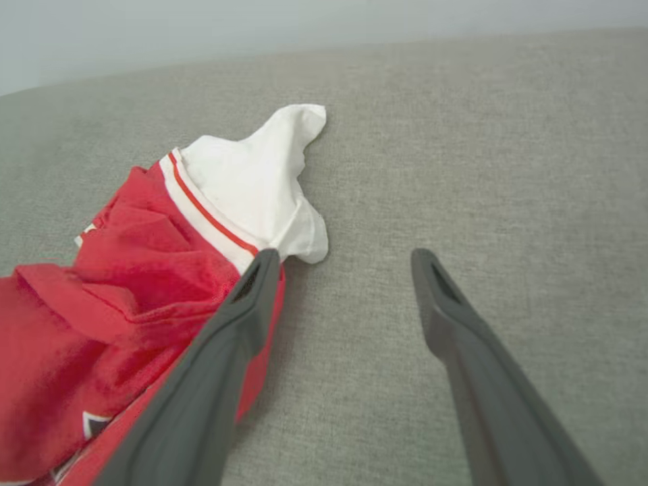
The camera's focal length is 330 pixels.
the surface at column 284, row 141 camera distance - 205 millimeters
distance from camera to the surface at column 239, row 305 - 84 millimeters
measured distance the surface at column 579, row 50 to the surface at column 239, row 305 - 311 millimeters
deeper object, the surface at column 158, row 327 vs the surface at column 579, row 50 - the surface at column 579, row 50
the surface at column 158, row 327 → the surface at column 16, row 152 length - 352 millimeters
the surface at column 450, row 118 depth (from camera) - 222 millimeters
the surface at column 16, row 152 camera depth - 341 millimeters
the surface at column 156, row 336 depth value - 131 millimeters
